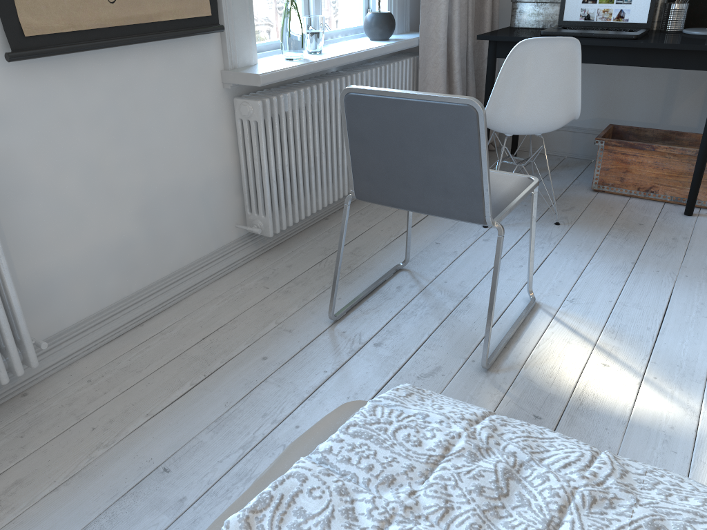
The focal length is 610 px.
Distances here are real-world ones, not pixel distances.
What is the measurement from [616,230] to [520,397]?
4.50ft

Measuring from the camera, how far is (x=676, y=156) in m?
2.93

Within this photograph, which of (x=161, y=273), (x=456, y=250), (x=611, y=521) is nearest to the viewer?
(x=611, y=521)

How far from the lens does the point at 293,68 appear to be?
2.28 m

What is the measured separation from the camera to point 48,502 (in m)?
1.41

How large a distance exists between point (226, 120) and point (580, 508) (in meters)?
2.01

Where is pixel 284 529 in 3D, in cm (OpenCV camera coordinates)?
(-7, 25, 61)

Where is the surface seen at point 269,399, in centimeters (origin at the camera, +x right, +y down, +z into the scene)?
(-24, 35, 173)

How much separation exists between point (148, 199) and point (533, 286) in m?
1.42

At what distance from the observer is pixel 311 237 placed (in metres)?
2.74

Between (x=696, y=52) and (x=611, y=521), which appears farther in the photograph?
(x=696, y=52)

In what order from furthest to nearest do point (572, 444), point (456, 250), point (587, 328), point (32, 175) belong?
1. point (456, 250)
2. point (587, 328)
3. point (32, 175)
4. point (572, 444)

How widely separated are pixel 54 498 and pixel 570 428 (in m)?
1.28

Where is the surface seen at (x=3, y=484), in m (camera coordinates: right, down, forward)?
(-0.84, 0.50, 1.47)

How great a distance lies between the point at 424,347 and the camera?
195 cm

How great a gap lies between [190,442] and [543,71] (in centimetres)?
193

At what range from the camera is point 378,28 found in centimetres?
289

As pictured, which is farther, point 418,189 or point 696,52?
point 696,52

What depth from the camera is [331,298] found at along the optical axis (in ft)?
6.69

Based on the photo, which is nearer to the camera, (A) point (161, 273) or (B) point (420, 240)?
(A) point (161, 273)

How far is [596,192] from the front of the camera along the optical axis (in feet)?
10.5

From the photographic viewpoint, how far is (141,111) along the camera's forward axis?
1.98 m

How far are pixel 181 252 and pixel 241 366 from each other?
0.61 m
